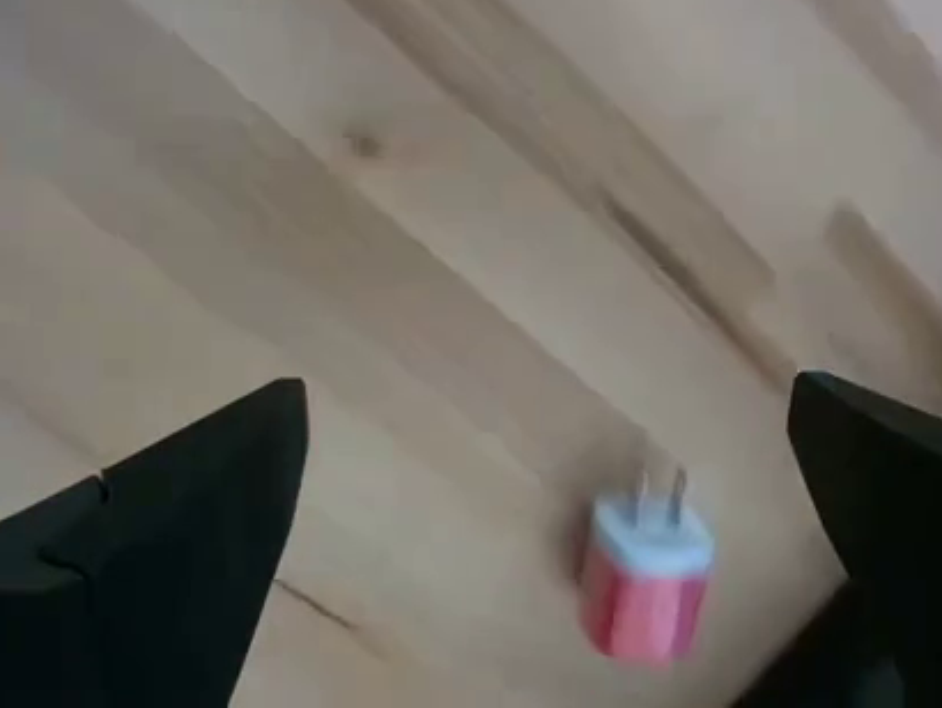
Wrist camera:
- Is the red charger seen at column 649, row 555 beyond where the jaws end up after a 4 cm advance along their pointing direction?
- yes
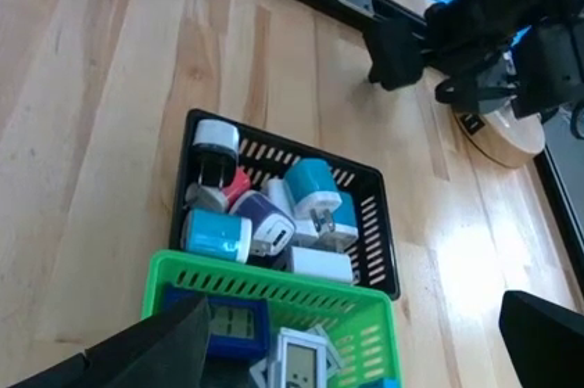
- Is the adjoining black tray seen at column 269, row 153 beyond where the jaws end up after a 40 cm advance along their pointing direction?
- no
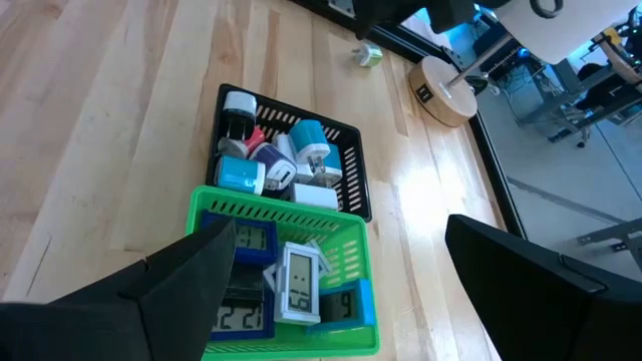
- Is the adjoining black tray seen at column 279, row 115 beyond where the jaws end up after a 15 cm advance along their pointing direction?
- yes
